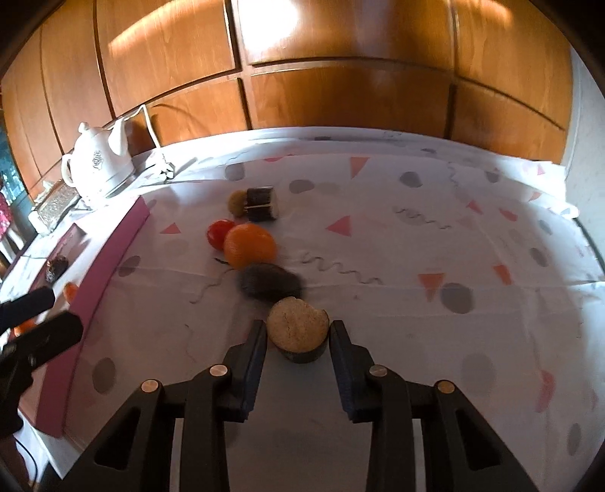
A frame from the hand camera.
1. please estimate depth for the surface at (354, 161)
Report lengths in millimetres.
The surface at (354, 161) sits about 264 millimetres away.
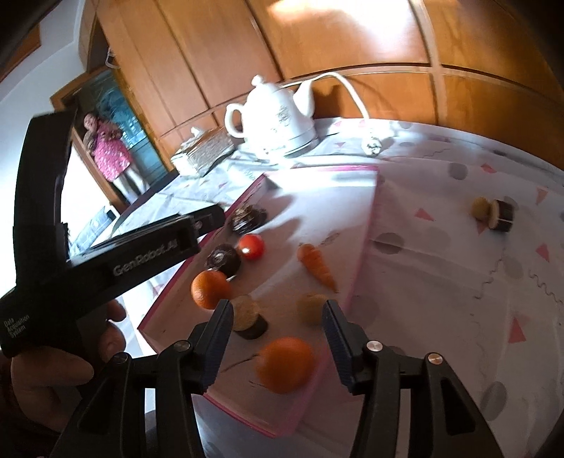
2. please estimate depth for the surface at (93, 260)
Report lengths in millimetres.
The surface at (93, 260) sits about 60 millimetres away.
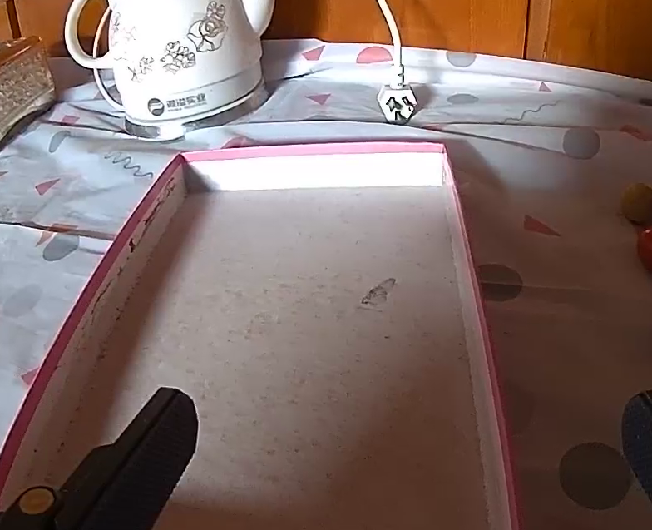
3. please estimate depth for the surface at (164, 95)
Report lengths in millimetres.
The surface at (164, 95) sits about 430 millimetres away.
